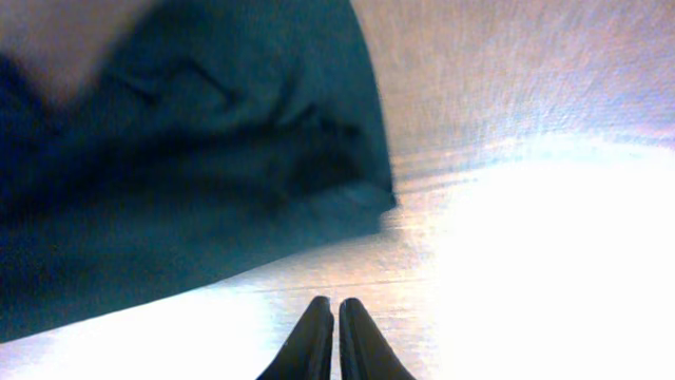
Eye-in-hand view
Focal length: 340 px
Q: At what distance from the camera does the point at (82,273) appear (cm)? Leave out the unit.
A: 26.6
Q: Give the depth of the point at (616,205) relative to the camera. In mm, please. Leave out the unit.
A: 218
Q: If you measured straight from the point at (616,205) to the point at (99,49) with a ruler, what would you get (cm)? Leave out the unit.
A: 38.9
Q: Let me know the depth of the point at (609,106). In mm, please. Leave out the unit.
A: 204
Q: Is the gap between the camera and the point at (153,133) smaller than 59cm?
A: yes
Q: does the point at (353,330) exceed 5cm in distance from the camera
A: yes
